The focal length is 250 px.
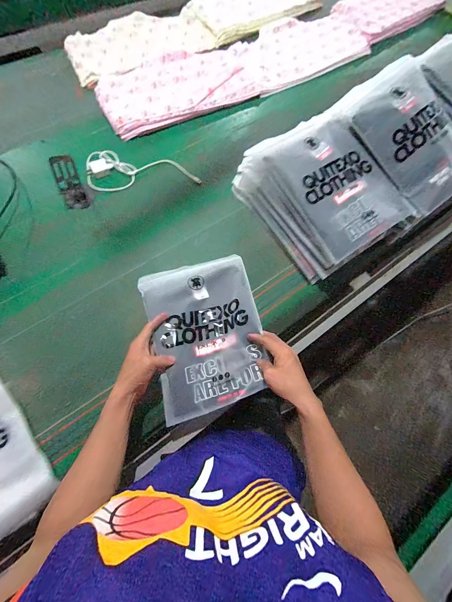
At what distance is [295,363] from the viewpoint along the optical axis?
452mm

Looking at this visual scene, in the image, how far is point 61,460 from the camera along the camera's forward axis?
49.9 centimetres

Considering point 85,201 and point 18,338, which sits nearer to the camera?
point 18,338

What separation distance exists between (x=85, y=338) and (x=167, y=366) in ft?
0.821

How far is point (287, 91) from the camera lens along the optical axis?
2.899 ft

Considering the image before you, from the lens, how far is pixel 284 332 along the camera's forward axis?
24.64 inches

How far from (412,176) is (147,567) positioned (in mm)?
821

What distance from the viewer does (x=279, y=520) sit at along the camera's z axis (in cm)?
29.1

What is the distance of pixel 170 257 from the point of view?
65.2cm

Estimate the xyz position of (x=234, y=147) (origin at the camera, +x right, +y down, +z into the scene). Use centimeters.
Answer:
(2.6, -47.9, 78.9)

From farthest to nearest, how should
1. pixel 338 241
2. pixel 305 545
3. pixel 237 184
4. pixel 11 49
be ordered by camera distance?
pixel 11 49
pixel 237 184
pixel 338 241
pixel 305 545

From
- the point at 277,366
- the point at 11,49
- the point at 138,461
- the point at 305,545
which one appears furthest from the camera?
the point at 11,49

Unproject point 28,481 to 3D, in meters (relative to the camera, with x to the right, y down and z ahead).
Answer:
(-0.350, 0.320, 0.448)

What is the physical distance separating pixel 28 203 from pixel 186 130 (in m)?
0.500

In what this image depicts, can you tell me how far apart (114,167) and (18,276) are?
0.383 m

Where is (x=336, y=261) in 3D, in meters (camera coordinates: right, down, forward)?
(0.247, -0.088, 0.566)

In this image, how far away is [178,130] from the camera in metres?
0.793

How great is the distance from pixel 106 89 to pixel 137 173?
0.317 meters

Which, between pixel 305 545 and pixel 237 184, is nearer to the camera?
pixel 305 545

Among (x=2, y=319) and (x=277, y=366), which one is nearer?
(x=277, y=366)

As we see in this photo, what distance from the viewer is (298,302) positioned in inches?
25.52

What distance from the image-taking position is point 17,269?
0.610 m

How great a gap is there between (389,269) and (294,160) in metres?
0.397
